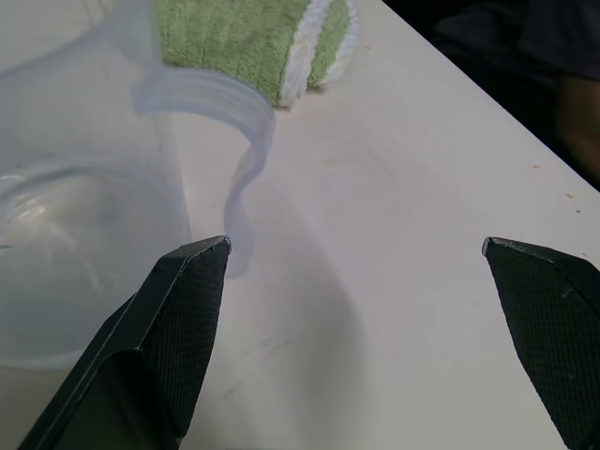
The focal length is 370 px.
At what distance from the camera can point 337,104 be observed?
222 mm

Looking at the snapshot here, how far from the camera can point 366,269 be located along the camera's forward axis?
16.7 centimetres

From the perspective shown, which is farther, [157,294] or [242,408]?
[242,408]

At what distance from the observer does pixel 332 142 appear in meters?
0.206

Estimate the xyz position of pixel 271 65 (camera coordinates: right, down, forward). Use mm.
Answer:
(-14, -94, 217)

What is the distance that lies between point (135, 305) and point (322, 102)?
0.603 ft

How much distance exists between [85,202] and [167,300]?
12.0cm

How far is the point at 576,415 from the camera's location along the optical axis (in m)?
0.065

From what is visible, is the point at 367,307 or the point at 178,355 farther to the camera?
the point at 367,307

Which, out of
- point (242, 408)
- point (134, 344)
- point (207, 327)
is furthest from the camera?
point (242, 408)

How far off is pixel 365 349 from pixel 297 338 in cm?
2.7

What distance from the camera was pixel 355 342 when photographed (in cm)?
14.7

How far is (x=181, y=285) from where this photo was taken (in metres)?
0.069

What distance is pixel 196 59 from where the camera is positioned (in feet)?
0.657

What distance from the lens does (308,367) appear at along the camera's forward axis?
0.453ft

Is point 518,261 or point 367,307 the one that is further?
point 367,307

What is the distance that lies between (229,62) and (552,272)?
186mm

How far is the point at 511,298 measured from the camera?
0.087 m

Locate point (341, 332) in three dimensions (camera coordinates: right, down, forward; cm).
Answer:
(1.9, 4.3, 14.9)

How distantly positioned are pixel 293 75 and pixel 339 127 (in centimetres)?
4.4

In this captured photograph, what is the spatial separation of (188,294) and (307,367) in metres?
0.081

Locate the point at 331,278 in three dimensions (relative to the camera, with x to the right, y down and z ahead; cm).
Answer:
(1.6, 2.3, 16.1)

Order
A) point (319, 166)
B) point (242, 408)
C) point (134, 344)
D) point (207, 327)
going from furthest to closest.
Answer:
1. point (319, 166)
2. point (242, 408)
3. point (207, 327)
4. point (134, 344)
